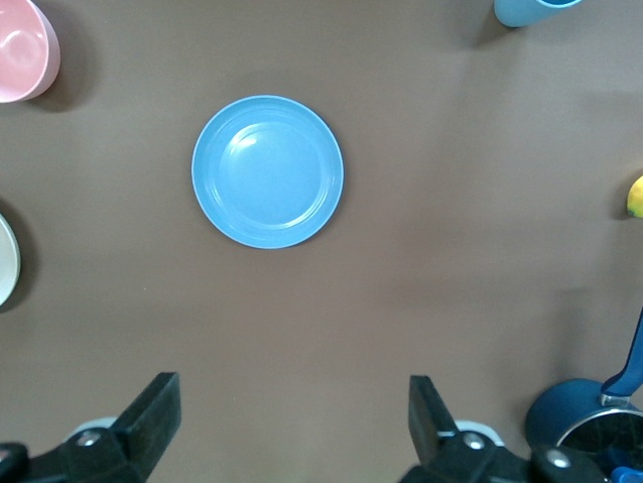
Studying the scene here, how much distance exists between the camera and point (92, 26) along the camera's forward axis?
49.7 centimetres

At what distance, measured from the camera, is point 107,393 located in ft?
2.000

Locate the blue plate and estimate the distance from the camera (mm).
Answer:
(267, 170), 525 mm

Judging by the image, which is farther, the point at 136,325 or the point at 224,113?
the point at 136,325

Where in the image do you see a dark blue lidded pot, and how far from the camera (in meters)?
(593, 432), 0.519 meters

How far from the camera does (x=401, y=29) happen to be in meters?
0.490

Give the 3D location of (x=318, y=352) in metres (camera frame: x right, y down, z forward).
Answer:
(-0.004, 0.167, 0.586)

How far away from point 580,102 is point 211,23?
488 millimetres

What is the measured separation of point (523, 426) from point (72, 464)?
2.229 feet

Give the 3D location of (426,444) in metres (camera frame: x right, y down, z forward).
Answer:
(0.033, 0.063, 0.121)

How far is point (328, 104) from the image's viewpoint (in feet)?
1.676

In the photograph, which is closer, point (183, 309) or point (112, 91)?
point (112, 91)

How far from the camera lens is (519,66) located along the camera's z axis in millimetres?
496

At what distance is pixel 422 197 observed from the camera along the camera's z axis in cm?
53.4

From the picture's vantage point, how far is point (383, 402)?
1.979 feet

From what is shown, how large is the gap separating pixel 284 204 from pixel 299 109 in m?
0.125

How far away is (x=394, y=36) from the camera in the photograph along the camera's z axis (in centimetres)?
49.2

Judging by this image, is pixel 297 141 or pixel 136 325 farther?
pixel 136 325

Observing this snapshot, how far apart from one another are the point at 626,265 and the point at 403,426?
0.404 metres

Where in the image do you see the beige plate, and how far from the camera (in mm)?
(4,257), 552 mm
